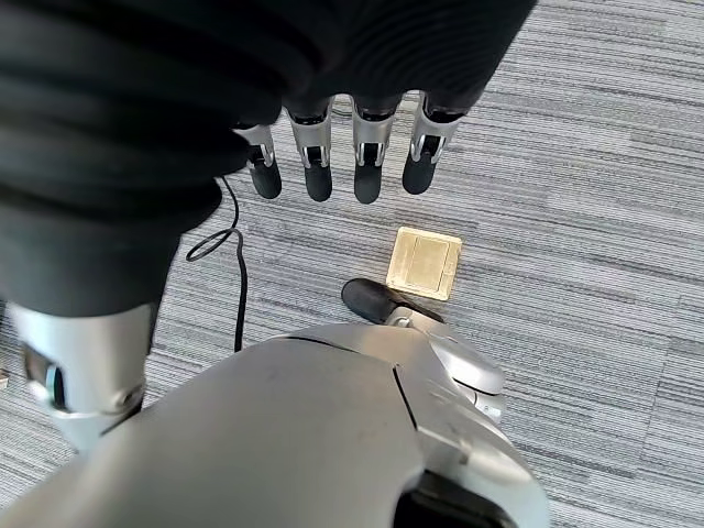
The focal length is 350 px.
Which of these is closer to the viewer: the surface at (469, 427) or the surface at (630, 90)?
the surface at (469, 427)

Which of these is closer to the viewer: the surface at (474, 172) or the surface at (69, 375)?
the surface at (69, 375)

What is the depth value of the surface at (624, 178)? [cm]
67.1 centimeters

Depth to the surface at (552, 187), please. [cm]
68.0 centimeters

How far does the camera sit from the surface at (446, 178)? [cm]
69.5 centimeters

